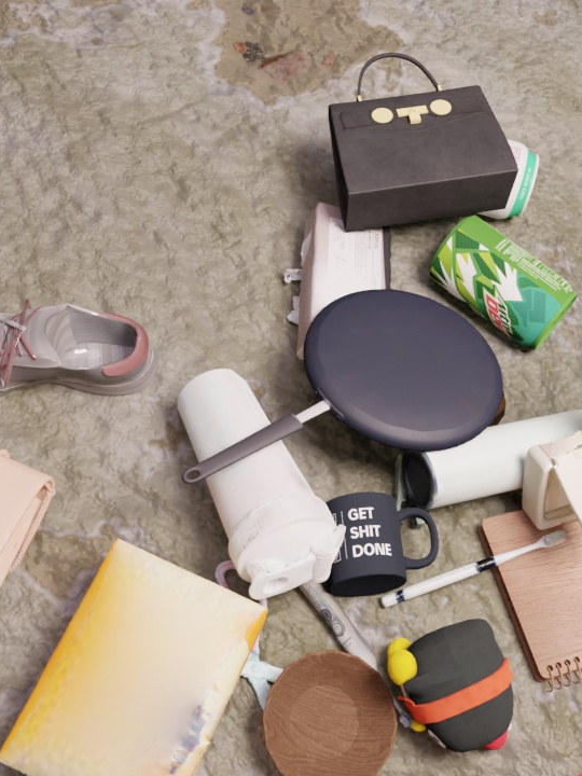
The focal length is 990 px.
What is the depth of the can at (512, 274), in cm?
106.1
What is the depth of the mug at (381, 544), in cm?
90.8
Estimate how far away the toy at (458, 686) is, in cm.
85.0
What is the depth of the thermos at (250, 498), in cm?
89.4
